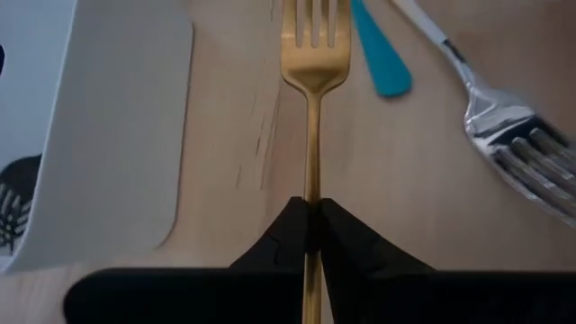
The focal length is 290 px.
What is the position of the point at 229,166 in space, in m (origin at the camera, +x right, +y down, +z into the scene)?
(-0.037, 0.001, 0.178)

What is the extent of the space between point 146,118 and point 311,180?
118 mm

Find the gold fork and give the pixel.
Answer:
[310, 135]

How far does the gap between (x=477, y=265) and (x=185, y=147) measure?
17.5cm

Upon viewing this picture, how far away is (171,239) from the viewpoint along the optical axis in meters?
0.184

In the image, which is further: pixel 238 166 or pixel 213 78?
pixel 213 78

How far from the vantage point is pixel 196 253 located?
0.174 metres

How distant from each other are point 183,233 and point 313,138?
0.405ft

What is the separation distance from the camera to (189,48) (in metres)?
0.210

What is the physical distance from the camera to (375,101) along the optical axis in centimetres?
15.0

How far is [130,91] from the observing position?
0.158 m

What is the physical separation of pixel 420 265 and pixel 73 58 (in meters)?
0.157

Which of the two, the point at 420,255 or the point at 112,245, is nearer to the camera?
the point at 420,255

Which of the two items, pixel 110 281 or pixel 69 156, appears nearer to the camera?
pixel 110 281

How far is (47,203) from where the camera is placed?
11.5cm

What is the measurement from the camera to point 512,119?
12.2 centimetres

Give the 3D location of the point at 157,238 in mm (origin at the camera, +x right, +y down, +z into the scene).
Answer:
(-81, 46, 179)

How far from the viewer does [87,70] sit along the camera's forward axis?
135 mm
